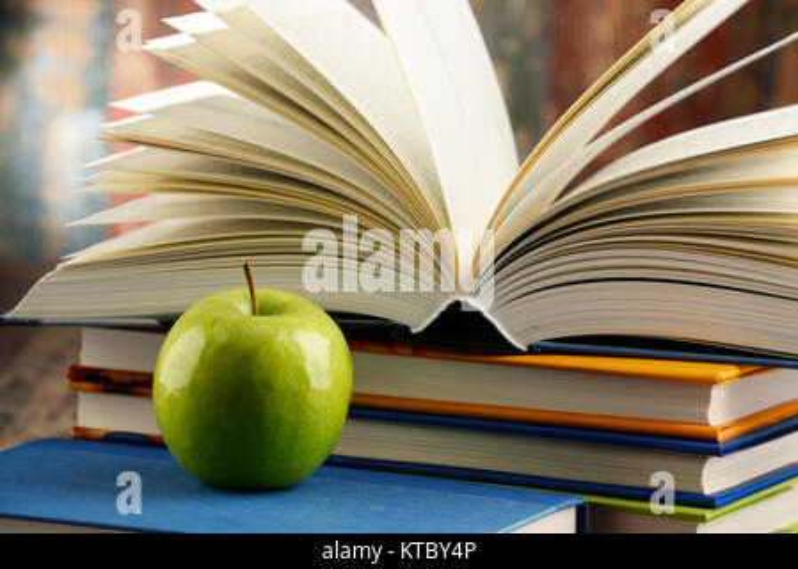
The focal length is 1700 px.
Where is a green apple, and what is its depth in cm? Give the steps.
Pixel: (253, 388)
Edge pixels: (203, 480), (301, 297)
Size in pixels = sqrt((301 - 203)^2 + (480 - 297)^2) = 208 px
Real size ≈ 7.9 cm
Depth = focal length * real size / size in pixels = 1700 * 7.9 / 208 = 64.6 cm
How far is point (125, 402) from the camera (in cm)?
75.4
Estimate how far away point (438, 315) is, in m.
0.705
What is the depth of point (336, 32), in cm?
75.1
